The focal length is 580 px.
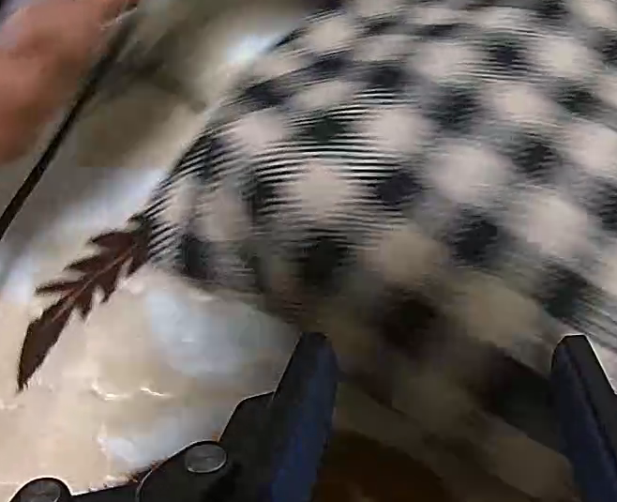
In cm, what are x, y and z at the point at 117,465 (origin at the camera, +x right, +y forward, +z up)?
(-6.3, 16.7, -6.7)

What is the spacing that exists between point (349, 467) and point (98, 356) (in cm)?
9.5

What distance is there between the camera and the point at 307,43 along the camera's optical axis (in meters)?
0.197

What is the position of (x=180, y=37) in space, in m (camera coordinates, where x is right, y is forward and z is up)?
(-0.067, 0.268, 0.102)

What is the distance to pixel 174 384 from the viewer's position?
0.180 meters

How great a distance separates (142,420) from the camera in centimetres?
17.5

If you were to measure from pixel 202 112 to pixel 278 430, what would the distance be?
180 mm

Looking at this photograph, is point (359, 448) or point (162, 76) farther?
point (162, 76)

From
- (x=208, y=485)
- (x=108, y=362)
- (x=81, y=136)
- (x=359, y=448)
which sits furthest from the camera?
(x=81, y=136)

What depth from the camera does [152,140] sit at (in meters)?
0.241

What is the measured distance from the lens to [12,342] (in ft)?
0.661

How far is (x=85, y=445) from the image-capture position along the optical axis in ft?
0.570

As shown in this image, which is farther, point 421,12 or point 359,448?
point 421,12

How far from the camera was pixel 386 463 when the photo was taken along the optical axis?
0.151 m

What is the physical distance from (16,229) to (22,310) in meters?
0.040

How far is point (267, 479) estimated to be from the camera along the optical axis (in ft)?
0.272

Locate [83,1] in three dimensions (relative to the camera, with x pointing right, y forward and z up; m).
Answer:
(-0.062, 0.134, 0.062)

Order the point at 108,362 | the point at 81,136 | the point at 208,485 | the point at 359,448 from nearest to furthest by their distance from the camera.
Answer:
1. the point at 208,485
2. the point at 359,448
3. the point at 108,362
4. the point at 81,136

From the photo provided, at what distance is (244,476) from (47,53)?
11.2cm

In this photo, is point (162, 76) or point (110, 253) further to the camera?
point (162, 76)

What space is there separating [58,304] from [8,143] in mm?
86

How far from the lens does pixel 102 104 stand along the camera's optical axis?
0.256 meters
